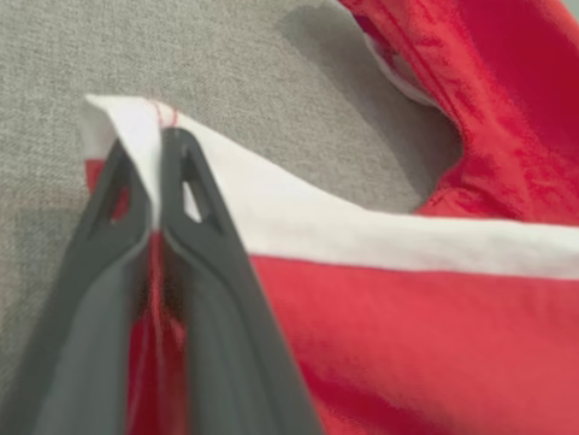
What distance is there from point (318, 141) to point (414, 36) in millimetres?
46

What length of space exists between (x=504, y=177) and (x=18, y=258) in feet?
0.486

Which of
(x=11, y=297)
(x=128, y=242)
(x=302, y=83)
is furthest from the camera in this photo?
(x=302, y=83)

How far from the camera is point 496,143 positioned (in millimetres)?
201

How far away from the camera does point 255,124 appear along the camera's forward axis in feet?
0.588

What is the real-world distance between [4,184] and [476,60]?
0.501ft

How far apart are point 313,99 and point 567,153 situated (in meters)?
0.078

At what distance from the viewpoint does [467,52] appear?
0.201 metres

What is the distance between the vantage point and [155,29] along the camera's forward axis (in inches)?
6.82

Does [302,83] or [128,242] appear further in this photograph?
[302,83]

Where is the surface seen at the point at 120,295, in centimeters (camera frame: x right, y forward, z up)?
(-2.0, 7.2, -1.0)

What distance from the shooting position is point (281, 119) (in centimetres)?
18.8

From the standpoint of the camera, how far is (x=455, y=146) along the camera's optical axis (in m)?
0.245

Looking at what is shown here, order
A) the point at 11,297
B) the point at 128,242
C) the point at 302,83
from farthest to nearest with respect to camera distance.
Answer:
1. the point at 302,83
2. the point at 11,297
3. the point at 128,242

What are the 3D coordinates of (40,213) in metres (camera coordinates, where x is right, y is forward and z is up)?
(-0.053, 0.120, 0.000)

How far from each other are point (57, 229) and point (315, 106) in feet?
0.358

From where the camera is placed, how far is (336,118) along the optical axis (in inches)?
8.16

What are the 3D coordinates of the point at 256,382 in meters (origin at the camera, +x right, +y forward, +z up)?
(-0.004, 0.066, -0.017)

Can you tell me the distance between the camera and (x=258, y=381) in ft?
0.218

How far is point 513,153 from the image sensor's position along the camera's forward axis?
0.203 meters

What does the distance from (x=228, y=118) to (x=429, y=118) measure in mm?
101
